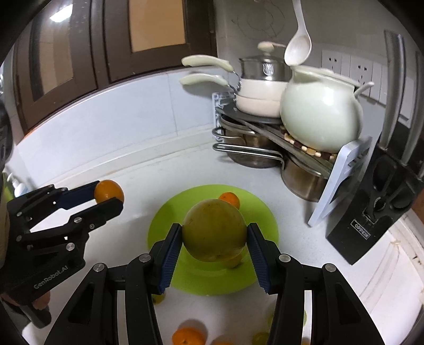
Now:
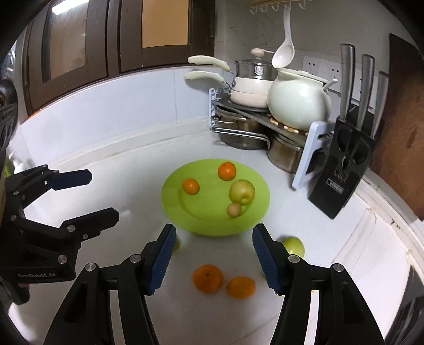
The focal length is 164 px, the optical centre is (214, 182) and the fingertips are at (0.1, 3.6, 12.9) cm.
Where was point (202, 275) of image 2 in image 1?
[180, 341]
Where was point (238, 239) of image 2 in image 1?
[232, 299]
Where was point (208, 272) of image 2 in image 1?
[186, 340]
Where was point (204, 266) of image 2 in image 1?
[185, 329]
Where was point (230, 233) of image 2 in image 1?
[225, 290]
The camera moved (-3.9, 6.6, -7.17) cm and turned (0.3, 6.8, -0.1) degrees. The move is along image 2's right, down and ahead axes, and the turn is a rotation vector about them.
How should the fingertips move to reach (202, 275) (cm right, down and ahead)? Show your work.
Same point in image 1: (180, 341)
Lens distortion: too large to triangulate
Depth by eye: about 18.4 cm
Right of the camera: about -1.6 cm
Down from the camera: about 11.8 cm
From the fingertips = (right, down, depth) - fingertips = (-1.6, 11.8, 18.4) - (0.1, 3.6, 12.9) = (-1.7, 8.2, 5.5) cm
If I closed now, would that point be between the fingertips? no
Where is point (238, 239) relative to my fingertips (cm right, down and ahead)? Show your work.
Same point in image 1: (232, 299)
Lens distortion: too large to triangulate
Depth by eye: about 26.2 cm
Right of the camera: about 4.0 cm
Down from the camera: about 9.6 cm
From the fingertips = (right, down, depth) - fingertips = (4.0, 9.6, 26.2) - (0.1, 3.6, 12.9) = (3.9, 6.0, 13.3) cm
If I closed now, would that point be between the fingertips? no
